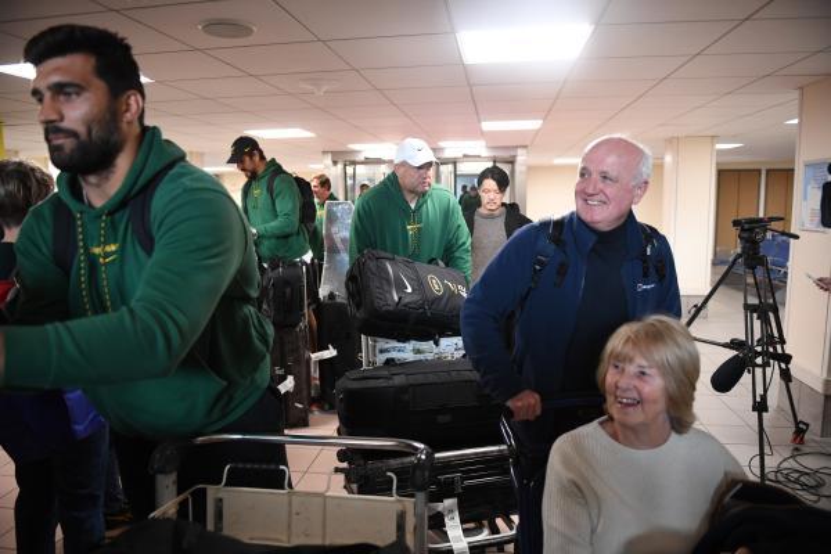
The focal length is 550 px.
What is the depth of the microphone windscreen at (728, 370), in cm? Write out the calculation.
Edge pixels: (744, 355), (714, 390)
Actual size ≈ 25.4 cm
Size in pixels = √((744 − 714)² + (390 − 355)²) = 46 px
Distance from the camera = focal length × actual size / size in pixels = 550 × 25.4 / 46 = 303.7 cm
